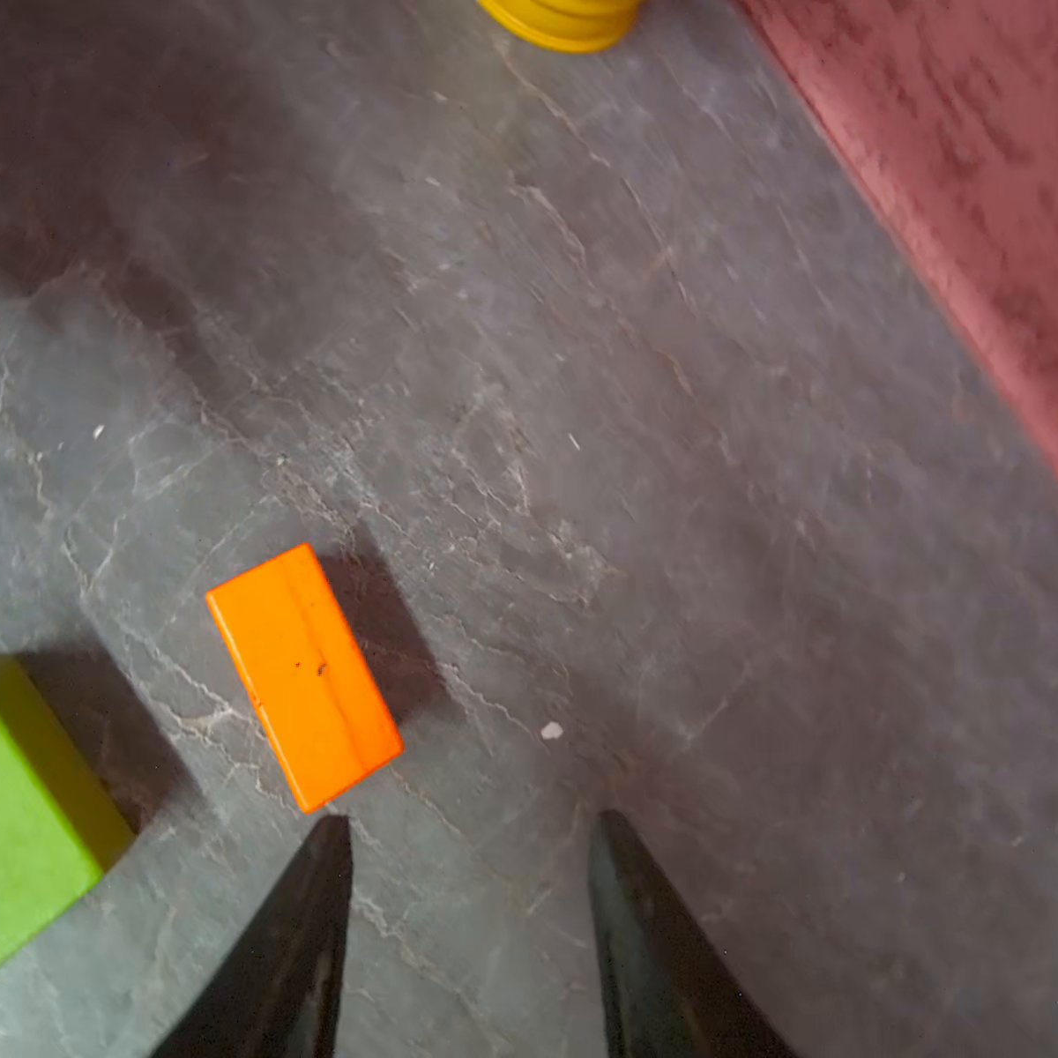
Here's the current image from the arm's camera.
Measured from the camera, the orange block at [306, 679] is 15.6 cm away.
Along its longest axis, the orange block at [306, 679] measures 5.9 cm.
